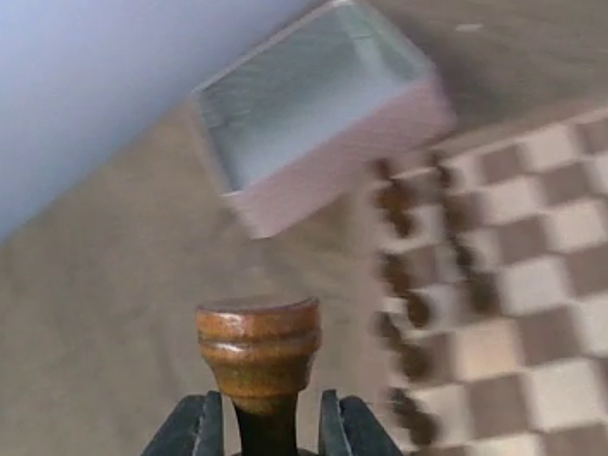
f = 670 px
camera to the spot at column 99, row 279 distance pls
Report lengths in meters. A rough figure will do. 0.57 m
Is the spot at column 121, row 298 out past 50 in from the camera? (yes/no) No
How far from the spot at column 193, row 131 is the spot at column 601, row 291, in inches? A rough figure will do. 17 in
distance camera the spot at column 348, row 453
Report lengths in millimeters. 76 mm
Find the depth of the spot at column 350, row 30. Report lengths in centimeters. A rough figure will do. 60 cm
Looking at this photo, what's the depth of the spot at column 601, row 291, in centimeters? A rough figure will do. 33 cm
